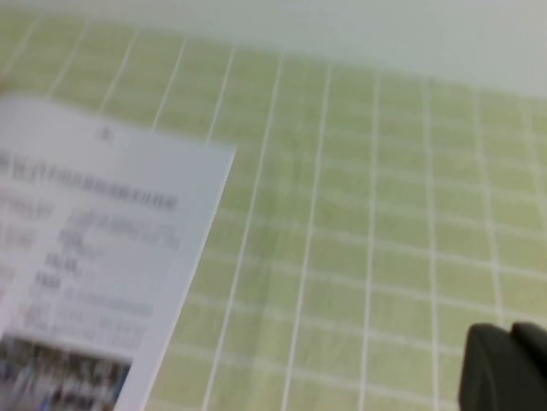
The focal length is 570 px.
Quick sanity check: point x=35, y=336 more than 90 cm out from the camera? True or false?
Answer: false
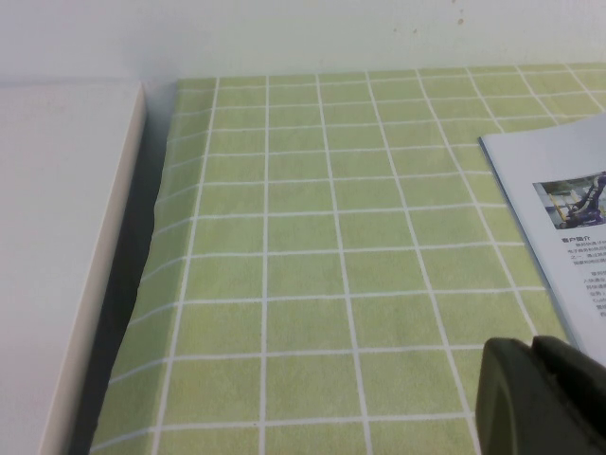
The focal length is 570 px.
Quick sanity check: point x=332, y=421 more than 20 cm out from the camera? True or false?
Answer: true
